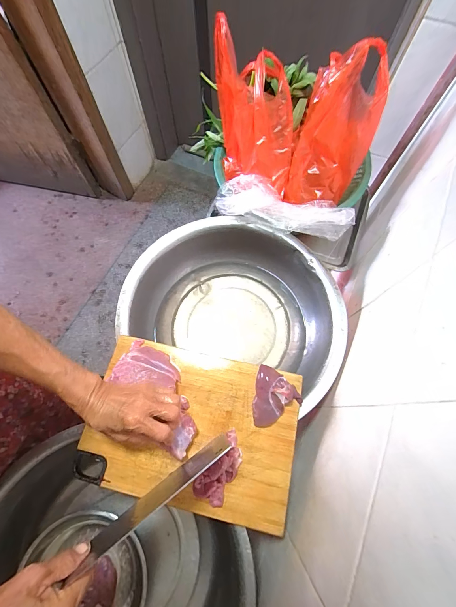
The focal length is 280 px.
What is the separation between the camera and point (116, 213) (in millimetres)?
1382

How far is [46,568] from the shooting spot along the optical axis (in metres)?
0.274

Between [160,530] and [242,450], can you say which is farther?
[160,530]

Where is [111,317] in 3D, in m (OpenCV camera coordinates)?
(-0.503, 0.062, 1.204)

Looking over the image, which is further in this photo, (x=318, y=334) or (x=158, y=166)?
(x=158, y=166)

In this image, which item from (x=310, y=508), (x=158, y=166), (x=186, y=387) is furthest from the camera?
(x=158, y=166)

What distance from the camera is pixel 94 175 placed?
1.322 m

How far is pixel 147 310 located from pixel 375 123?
1.931 ft

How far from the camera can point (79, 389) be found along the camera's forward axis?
0.359m

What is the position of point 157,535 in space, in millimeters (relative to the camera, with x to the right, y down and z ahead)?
(-127, 418, 503)

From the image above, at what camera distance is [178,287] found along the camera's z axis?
0.661 meters

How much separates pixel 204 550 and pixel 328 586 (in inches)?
11.88

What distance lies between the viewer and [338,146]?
1.834 ft

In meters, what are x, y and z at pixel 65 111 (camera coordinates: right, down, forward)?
(-0.627, -0.740, 1.079)

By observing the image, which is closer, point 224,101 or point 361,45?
point 361,45

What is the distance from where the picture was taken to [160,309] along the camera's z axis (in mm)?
639

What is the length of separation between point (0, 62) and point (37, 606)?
4.762ft

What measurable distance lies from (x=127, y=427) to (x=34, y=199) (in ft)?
5.122

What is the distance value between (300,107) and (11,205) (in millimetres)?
1518

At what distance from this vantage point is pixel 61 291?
4.156ft

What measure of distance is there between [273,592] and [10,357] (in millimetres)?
468

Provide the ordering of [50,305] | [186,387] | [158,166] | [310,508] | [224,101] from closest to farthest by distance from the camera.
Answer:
[310,508]
[186,387]
[224,101]
[50,305]
[158,166]

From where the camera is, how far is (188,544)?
49.8 centimetres
